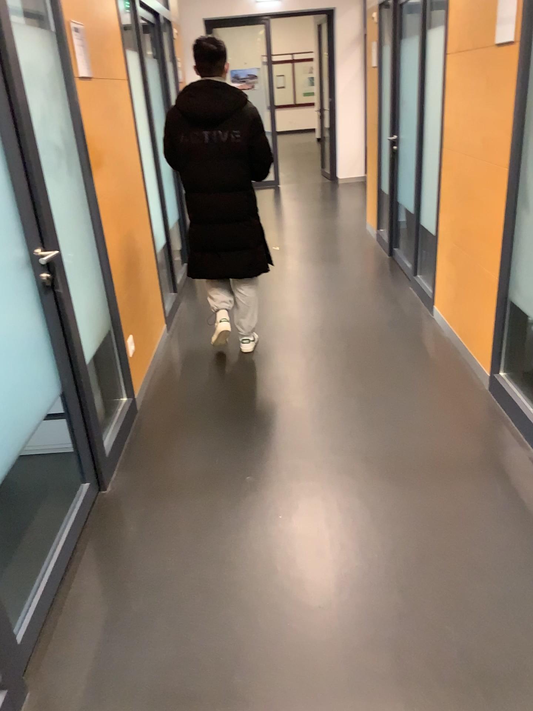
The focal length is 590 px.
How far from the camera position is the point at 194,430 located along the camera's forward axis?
2857 mm

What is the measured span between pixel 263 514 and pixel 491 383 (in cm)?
132

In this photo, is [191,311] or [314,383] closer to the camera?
[314,383]

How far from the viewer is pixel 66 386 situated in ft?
7.00

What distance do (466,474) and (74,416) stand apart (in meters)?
1.55

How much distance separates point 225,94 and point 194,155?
1.14ft

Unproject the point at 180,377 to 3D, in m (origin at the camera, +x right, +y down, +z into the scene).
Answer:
(-0.49, 0.17, 3.39)

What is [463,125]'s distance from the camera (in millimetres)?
3131

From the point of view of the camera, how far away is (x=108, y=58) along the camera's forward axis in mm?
2705

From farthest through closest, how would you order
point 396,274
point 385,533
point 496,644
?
point 396,274, point 385,533, point 496,644

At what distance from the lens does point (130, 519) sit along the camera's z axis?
228 cm

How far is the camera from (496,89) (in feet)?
8.52

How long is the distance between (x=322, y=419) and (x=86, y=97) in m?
1.81

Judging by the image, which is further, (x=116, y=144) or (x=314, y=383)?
(x=314, y=383)

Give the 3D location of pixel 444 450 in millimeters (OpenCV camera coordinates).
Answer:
(773, 441, 2547)

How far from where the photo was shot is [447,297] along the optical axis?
369 cm

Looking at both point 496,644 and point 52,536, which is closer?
point 496,644

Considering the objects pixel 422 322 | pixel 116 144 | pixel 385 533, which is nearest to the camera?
pixel 385 533

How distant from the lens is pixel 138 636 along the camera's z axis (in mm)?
1774

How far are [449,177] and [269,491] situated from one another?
220cm

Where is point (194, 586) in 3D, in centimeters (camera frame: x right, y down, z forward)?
(-23, 78, 194)

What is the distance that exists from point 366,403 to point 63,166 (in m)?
1.76

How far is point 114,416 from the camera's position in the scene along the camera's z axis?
2842 mm
